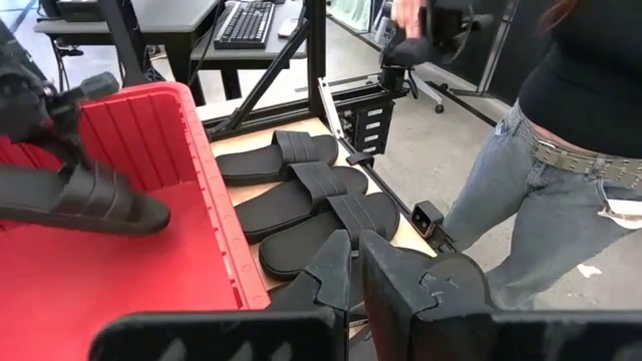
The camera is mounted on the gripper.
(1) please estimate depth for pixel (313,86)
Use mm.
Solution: about 819 millimetres
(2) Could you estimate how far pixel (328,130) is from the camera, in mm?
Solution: about 825 millimetres
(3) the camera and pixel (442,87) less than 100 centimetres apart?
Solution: no
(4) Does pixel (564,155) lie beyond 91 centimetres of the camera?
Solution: no
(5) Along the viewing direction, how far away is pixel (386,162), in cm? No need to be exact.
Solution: about 215 centimetres
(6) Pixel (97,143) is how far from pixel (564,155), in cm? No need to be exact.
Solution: about 89 centimetres
